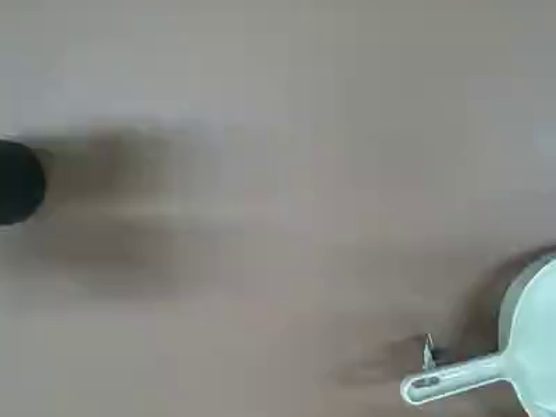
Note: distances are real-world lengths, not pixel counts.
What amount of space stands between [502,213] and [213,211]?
0.335m

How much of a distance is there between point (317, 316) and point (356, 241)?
100 mm

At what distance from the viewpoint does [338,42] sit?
61.7cm

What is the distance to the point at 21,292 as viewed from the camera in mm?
649

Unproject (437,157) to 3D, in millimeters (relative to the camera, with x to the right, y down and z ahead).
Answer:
(182, -58, 615)

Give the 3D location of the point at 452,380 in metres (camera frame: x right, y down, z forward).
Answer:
(0.188, 0.185, 0.557)

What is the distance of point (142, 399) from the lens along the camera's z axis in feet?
2.115

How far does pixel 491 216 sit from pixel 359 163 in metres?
0.166

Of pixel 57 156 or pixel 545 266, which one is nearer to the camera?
pixel 545 266

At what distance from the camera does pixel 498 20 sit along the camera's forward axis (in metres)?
0.605

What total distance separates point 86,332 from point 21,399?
120 millimetres

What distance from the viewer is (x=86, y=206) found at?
0.640 m

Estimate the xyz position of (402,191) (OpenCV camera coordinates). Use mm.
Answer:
(143, -19, 618)

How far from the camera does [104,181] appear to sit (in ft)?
2.092

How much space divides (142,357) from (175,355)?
4.0cm

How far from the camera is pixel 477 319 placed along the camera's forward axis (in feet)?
2.033

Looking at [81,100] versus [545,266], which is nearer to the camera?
[545,266]

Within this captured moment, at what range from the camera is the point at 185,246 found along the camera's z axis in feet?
2.083

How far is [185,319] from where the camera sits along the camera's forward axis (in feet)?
2.093

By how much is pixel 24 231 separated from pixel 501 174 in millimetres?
556
